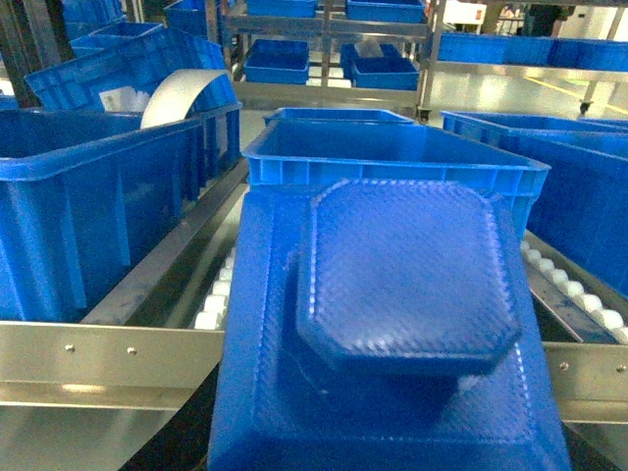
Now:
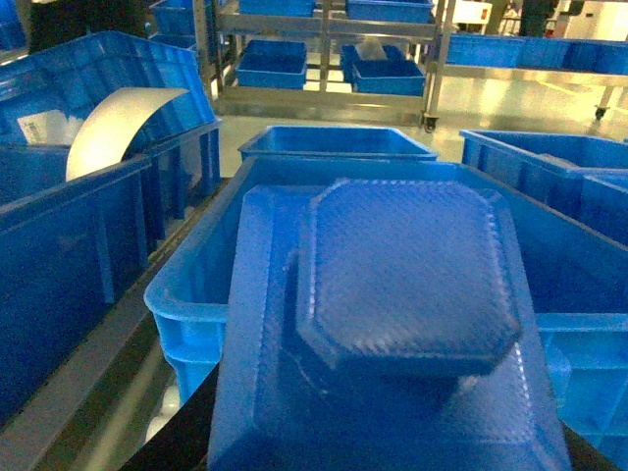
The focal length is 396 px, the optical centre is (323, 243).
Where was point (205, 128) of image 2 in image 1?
[230, 107]
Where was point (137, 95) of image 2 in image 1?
[193, 73]
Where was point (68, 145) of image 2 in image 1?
[137, 112]
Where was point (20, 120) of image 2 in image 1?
[101, 94]
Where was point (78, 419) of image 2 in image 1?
[179, 262]
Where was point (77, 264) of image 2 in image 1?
[163, 182]
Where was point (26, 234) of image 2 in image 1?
[145, 150]
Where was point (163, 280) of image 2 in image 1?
[247, 151]
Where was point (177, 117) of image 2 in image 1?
[212, 95]
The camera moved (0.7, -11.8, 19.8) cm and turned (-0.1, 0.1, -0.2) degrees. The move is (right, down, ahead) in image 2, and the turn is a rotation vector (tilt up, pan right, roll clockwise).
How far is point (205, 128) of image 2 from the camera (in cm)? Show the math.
Match in image 1: (230, 107)
Lens distortion: small
Without the rotation = (230, 107) rotated by (0.1, -0.1, 0.2) degrees = (230, 106)
Shift in x = 230 − 205 = 25 px
Pixels from centre = 230 − 323 = -93 px
Depth = (focal length × move right − pixels from centre × move ahead) ÷ shift = (396 × 0.7 − (-93) × 19.8) ÷ 25 = (277.2 − (-1841.4)) ÷ 25 = 2118.6 ÷ 25 = 84.7 cm
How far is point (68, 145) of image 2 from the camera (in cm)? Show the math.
Match in image 1: (137, 112)
Lens distortion: small
Without the rotation = (137, 112) rotated by (0.1, -0.1, 0.2) degrees = (137, 110)
Shift in x = 137 − 68 = 69 px
Pixels from centre = 137 − 323 = -186 px
Depth = (focal length × move right − pixels from centre × move ahead) ÷ shift = (396 × 0.7 − (-186) × 19.8) ÷ 69 = (277.2 − (-3682.8)) ÷ 69 = 3960 ÷ 69 = 57.4 cm
